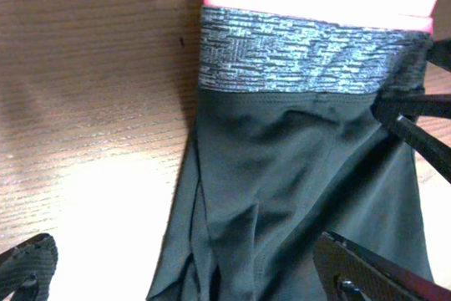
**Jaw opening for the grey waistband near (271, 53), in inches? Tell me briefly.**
The grey waistband near (271, 53) is roughly 1.7 in across.

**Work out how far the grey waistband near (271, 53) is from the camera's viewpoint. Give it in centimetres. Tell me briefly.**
Relative to the camera, the grey waistband near (271, 53) sits at a depth of 15.5 cm.

